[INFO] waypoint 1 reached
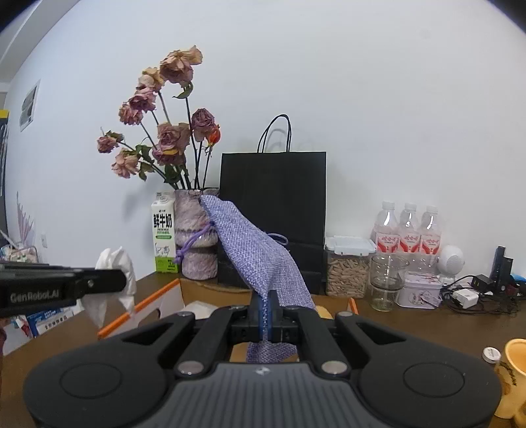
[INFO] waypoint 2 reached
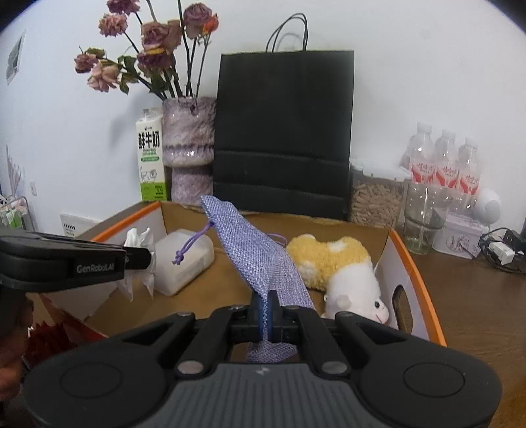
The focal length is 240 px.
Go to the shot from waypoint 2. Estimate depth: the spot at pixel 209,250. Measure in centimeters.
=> 30.4 centimetres.
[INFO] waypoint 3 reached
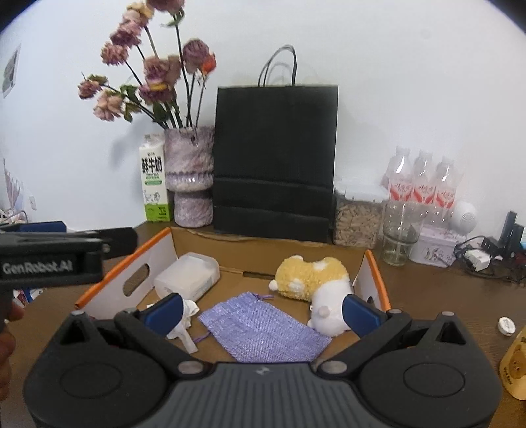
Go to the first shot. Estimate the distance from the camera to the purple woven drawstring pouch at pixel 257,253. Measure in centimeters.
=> 14.0 centimetres.
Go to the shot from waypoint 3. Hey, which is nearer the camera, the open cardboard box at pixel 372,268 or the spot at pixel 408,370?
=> The spot at pixel 408,370.
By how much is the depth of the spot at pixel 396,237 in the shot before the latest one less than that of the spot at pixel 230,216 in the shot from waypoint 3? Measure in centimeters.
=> 28.5 centimetres.
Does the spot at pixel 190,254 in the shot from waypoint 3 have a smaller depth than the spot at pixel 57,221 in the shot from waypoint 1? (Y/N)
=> Y.
